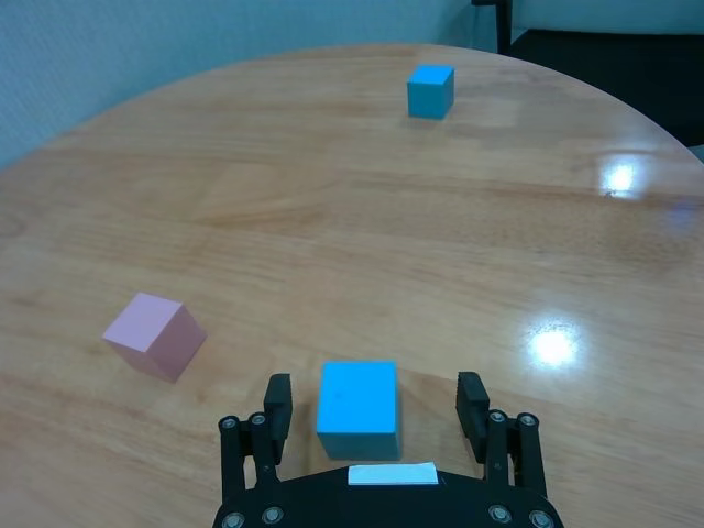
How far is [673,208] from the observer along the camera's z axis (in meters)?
0.25

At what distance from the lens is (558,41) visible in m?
1.12

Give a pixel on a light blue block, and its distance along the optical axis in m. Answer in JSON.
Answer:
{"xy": [358, 408], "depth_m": 0.163}

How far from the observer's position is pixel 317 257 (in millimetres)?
267

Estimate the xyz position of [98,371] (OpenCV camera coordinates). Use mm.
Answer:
(-136, 56, 234)

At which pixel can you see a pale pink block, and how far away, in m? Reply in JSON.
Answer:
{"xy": [154, 336], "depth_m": 0.205}

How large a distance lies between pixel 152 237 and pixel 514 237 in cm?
24.4

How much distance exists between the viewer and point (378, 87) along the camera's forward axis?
408 millimetres

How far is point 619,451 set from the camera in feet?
0.55

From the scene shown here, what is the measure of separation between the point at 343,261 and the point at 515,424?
0.470 ft

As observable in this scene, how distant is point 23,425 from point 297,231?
0.18 metres

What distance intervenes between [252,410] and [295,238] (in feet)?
0.39

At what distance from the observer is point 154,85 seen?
1.717 ft

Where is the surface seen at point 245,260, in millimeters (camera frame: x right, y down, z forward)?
(-64, -5, 275)

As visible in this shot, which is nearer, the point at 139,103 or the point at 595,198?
the point at 595,198

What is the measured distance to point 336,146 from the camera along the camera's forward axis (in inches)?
13.73

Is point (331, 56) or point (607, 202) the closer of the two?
point (607, 202)

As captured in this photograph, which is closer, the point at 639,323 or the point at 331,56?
the point at 639,323

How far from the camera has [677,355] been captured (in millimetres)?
189
